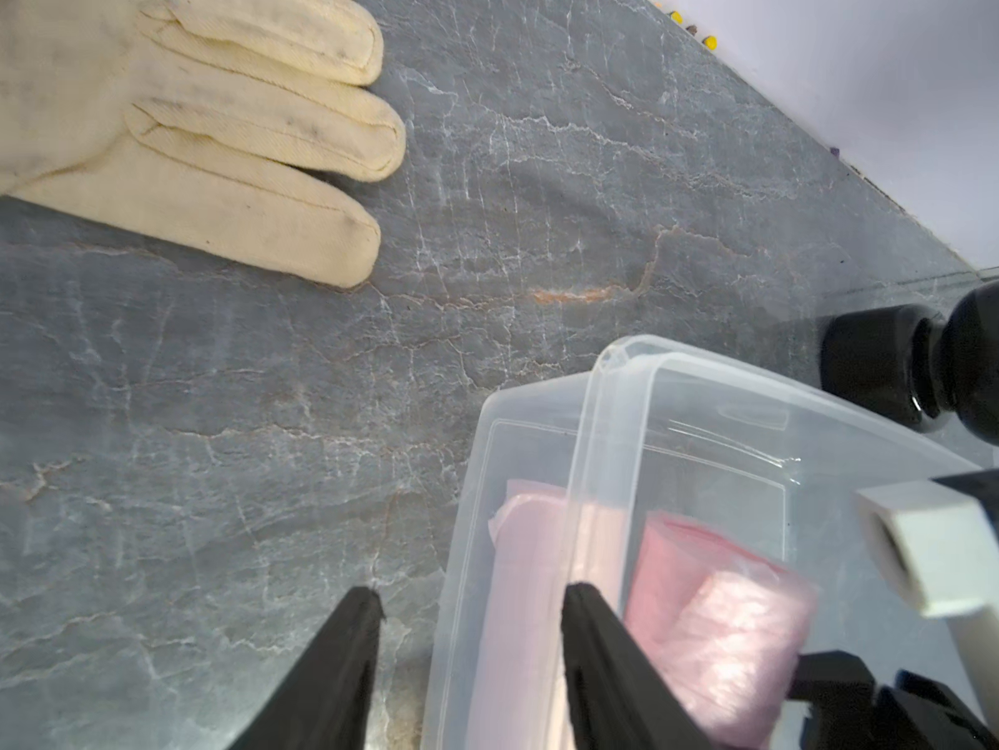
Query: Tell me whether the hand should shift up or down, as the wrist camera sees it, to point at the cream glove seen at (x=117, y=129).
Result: Up.
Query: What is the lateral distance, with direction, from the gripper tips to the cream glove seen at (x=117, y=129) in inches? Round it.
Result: 4 inches left.
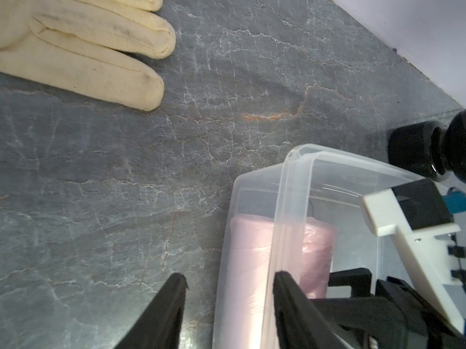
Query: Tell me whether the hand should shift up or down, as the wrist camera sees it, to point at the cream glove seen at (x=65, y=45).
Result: Up.
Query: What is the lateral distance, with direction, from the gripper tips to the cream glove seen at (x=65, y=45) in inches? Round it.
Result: 4 inches left.
